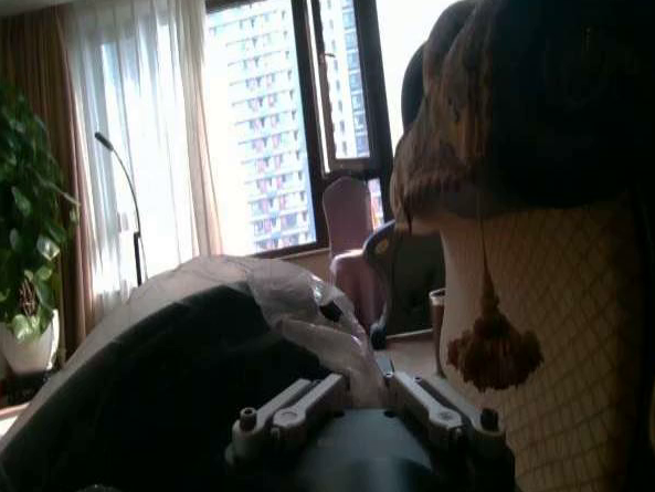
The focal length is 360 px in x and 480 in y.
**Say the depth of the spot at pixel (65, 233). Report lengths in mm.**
2554 millimetres

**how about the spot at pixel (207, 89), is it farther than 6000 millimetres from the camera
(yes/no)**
no

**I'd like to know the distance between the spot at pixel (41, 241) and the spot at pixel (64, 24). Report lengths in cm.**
152.8 centimetres

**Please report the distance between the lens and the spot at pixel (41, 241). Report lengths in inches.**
92.0 inches

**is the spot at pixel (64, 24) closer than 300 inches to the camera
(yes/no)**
yes

